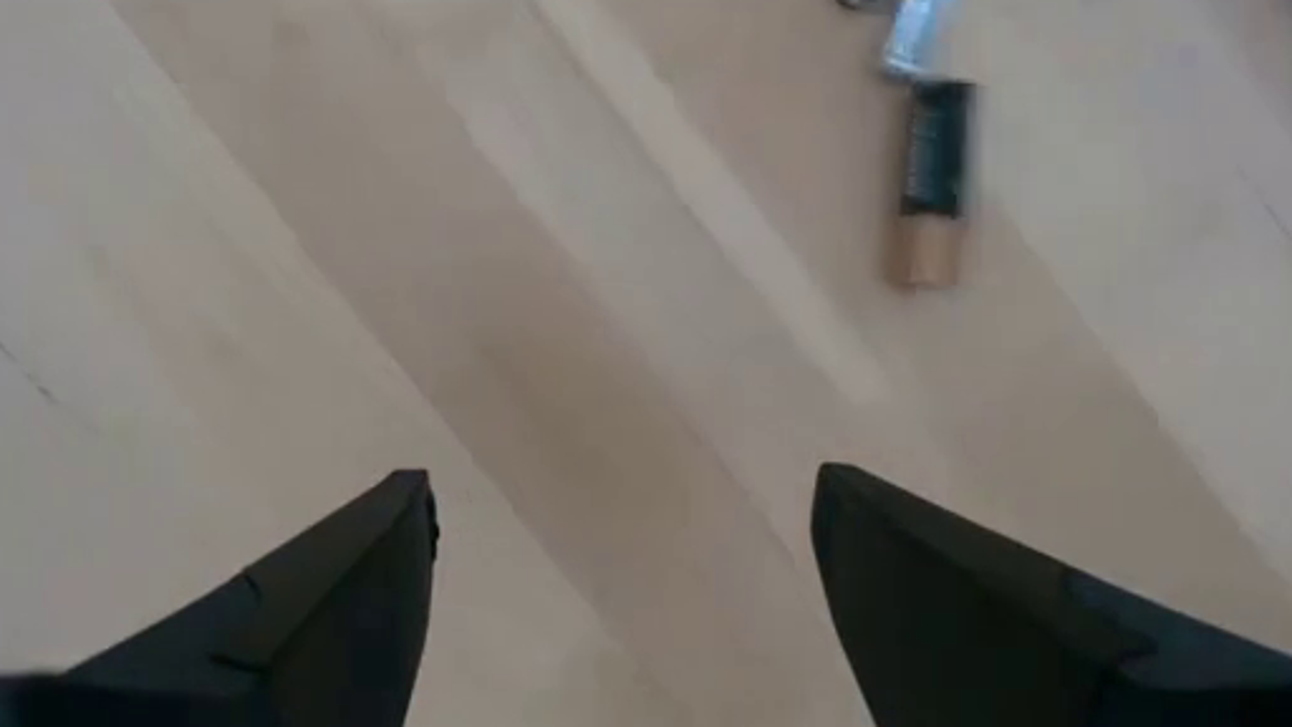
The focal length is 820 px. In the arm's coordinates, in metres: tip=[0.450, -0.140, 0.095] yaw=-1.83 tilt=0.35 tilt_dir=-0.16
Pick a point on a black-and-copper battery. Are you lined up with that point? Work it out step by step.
Black-and-copper battery: pixel (932, 236)
Where the gripper would land: (606, 445)
Error right in the picture ≈ 0.076 m
Error up in the picture ≈ 0.050 m
Picture right, in the arm's axes = (cos(yaw), sin(yaw)) = (cos(-1.83), sin(-1.83)) = (-0.256, -0.967)
Picture up, in the arm's axes = (-sin(yaw), cos(yaw)) = (0.967, -0.256)
Move = error right × picture right + error up × picture up = 0.076 × (-0.256, -0.967) + 0.050 × (0.967, -0.256) = (0.029, -0.086) m
Goal = tip + move = (0.450, -0.140) + (0.029, -0.086) = (0.479, -0.226) m
Length of the move = √(0.029² + (-0.086)²) = 0.091 m
Lined up (within 0.02 m)? 0.091 ≥ 0.02, so no
